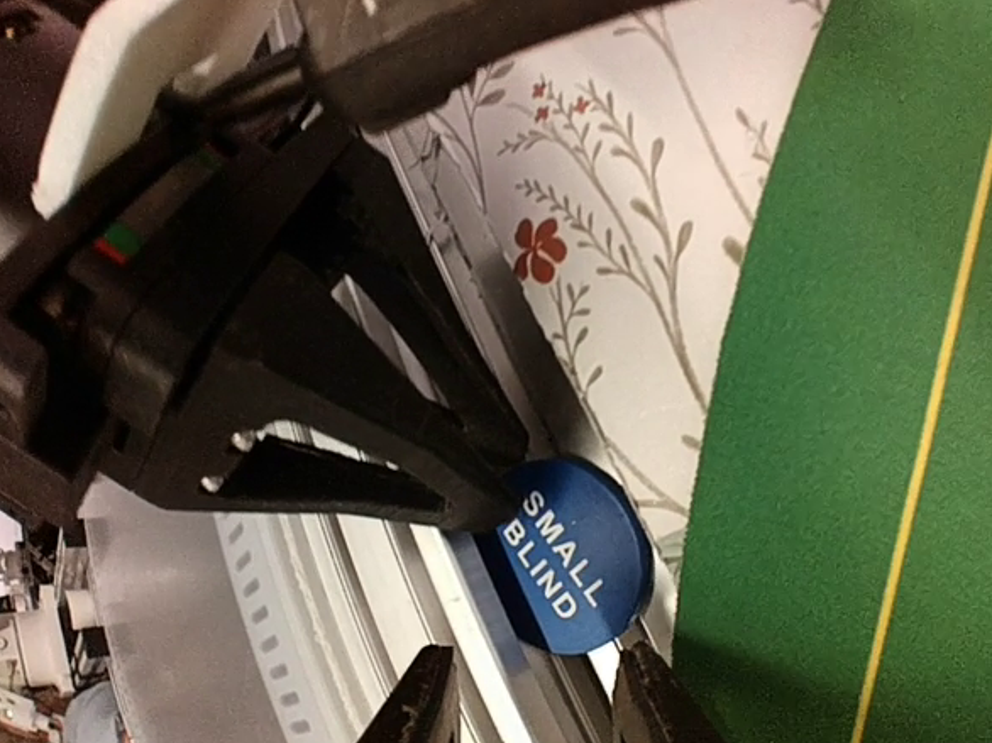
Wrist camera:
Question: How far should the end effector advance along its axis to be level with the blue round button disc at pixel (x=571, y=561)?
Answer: approx. 0.03 metres

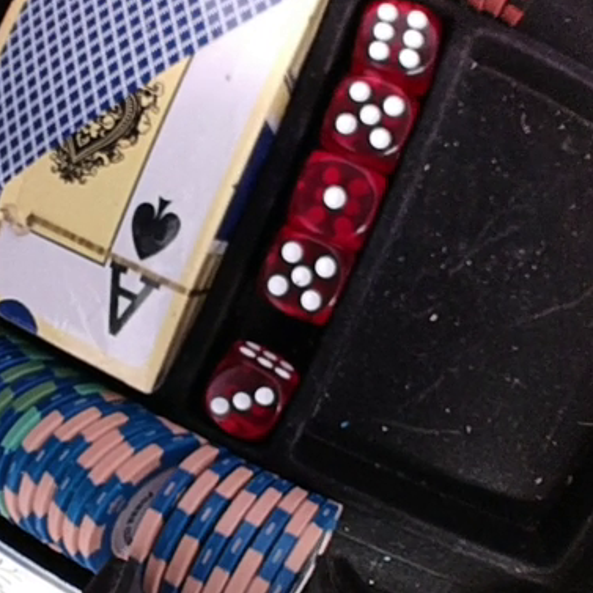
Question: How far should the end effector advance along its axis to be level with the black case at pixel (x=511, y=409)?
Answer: approx. 0.03 metres

